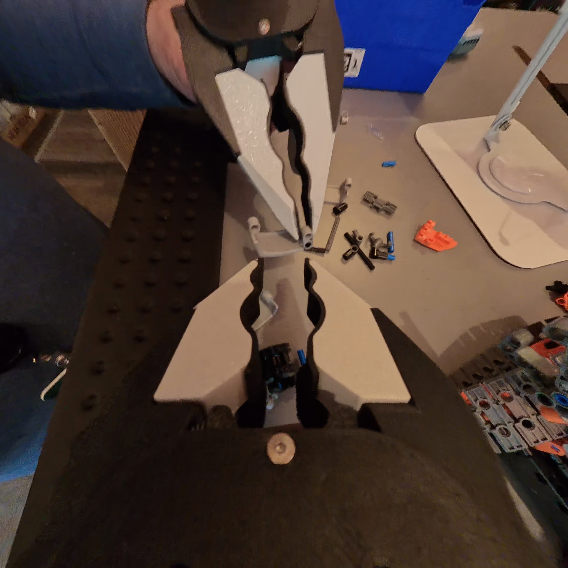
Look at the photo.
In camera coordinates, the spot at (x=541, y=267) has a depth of 245 millimeters.
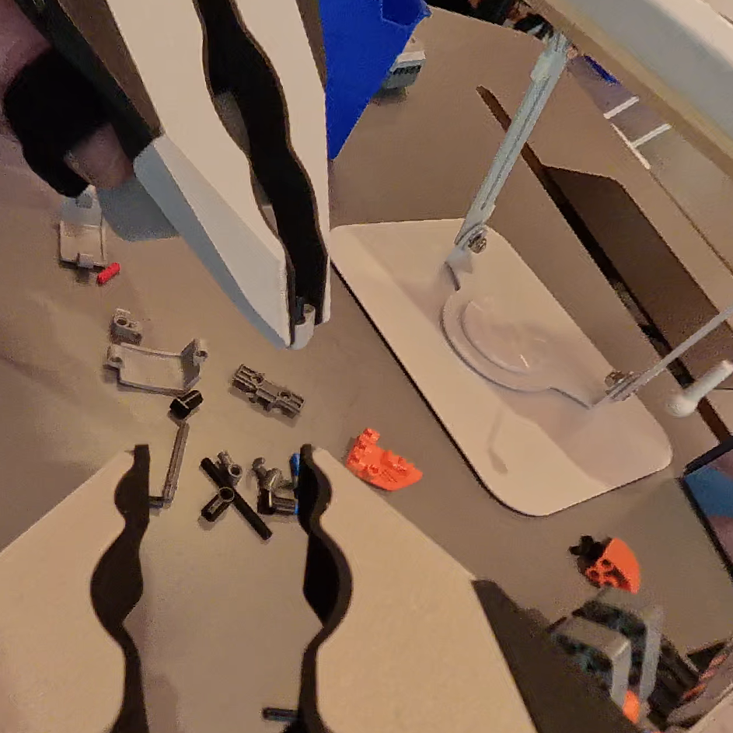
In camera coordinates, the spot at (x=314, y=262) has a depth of 198 millimeters.
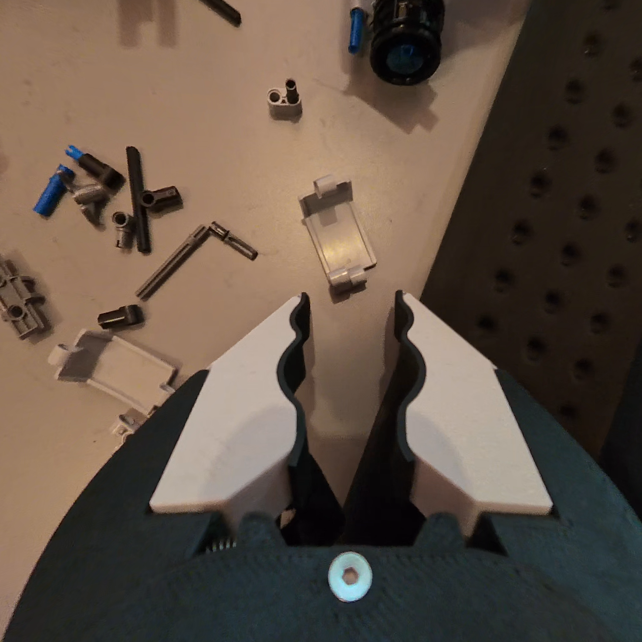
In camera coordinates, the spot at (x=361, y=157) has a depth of 167 millimeters.
